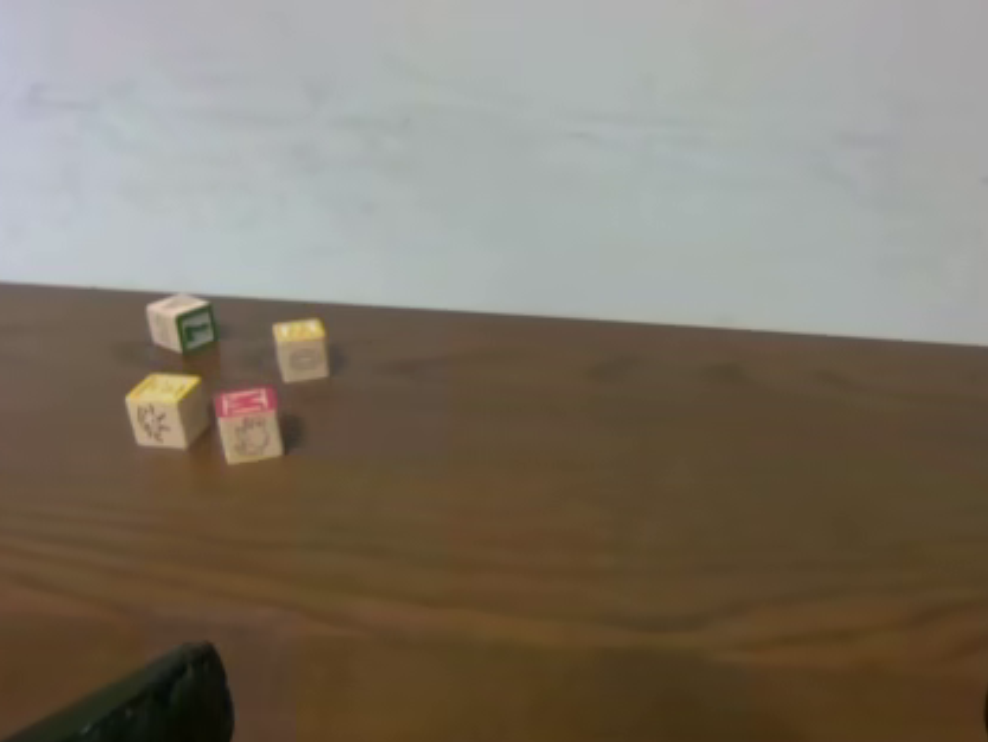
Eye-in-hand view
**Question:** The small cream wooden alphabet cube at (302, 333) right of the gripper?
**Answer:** No

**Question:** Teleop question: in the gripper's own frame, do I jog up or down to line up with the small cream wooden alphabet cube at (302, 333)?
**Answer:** down

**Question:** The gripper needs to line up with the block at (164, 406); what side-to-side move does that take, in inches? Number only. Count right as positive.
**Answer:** -9.2

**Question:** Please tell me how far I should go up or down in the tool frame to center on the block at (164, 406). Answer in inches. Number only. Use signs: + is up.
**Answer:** -3.7

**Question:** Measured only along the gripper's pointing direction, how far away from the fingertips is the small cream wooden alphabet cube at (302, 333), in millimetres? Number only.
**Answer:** 396

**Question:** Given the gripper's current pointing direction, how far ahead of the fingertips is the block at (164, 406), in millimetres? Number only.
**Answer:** 309

